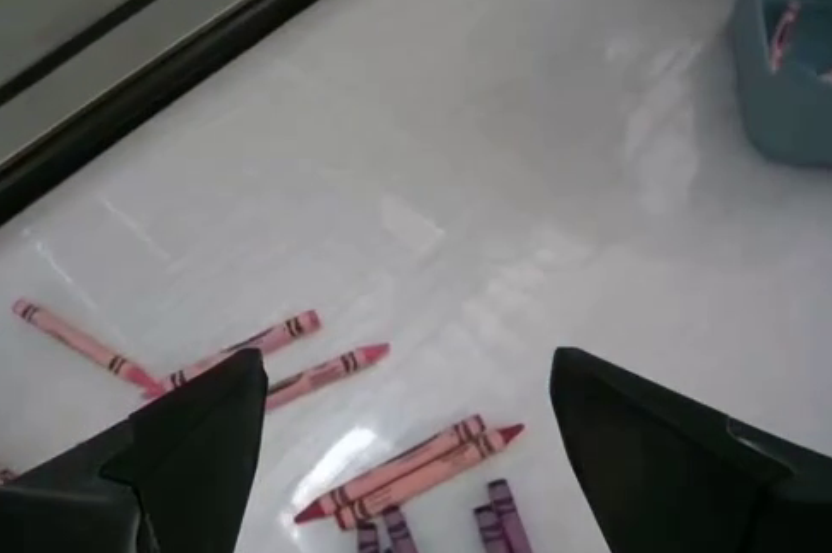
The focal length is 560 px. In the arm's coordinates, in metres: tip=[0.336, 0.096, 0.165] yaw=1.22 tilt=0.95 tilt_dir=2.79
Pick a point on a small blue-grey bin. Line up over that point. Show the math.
Small blue-grey bin: pixel (817, 127)
Spot straight below the gripper: (382, 528)
Error right in the picture ≈ 0.236 m
Error up in the picture ≈ 0.188 m
Picture right, in the arm's axes = (cos(yaw), sin(yaw)) = (cos(1.22), sin(1.22)) = (0.344, 0.939)
Picture up, in the arm's axes = (-sin(yaw), cos(yaw)) = (-0.939, 0.344)
Move = error right × picture right + error up × picture up = 0.236 × (0.344, 0.939) + 0.188 × (-0.939, 0.344) = (-0.095, 0.286) m
Target = tip + move = (0.336, 0.096) + (-0.095, 0.286) = (0.241, 0.382) m
Distance to move = √((-0.095)² + 0.286²) = 0.301 m
Lined up already (within 0.02 m)? 0.301 ≥ 0.02, so no
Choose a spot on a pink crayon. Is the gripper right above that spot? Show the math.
Pink crayon: pixel (349, 362)
Spot straight below the gripper: (382, 528)
Error right in the picture ≈ -0.015 m
Error up in the picture ≈ 0.078 m
Picture right, in the arm's axes = (cos(yaw), sin(yaw)) = (cos(1.22), sin(1.22)) = (0.344, 0.939)
Picture up, in the arm's axes = (-sin(yaw), cos(yaw)) = (-0.939, 0.344)
Move = error right × picture right + error up × picture up = -0.015 × (0.344, 0.939) + 0.078 × (-0.939, 0.344) = (-0.078, 0.013) m
Target = tip + move = (0.336, 0.096) + (-0.078, 0.013) = (0.258, 0.109) m
Distance to move = √((-0.078)² + 0.013²) = 0.079 m
Lined up (within 0.02 m)? 0.079 ≥ 0.02, so no
